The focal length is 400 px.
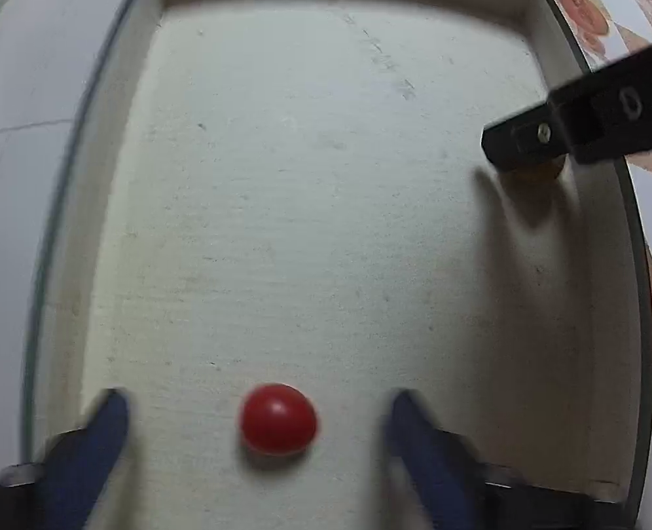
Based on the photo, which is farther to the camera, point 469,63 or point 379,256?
point 469,63

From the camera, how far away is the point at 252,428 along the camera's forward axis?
0.364 feet

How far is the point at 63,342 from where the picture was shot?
113 millimetres

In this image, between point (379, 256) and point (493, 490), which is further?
point (379, 256)

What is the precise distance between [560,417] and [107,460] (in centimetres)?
16.0

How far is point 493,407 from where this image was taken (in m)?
0.13

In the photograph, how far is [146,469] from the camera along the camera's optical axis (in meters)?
0.12

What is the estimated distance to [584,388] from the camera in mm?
137

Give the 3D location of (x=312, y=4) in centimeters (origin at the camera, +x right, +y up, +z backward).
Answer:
(-0.1, 13.6, -17.9)

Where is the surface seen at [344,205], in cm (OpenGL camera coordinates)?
(0.7, 2.2, -14.9)

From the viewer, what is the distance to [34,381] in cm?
9.7

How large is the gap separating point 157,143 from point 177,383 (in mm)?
99

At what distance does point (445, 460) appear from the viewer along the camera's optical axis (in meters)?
0.08

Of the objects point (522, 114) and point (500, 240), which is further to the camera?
point (500, 240)

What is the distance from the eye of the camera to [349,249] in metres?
0.14

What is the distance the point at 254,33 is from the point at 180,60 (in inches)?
1.52

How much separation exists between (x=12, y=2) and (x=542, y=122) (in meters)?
1.83

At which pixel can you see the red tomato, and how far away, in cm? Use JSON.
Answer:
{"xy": [278, 420], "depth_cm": 11.0}
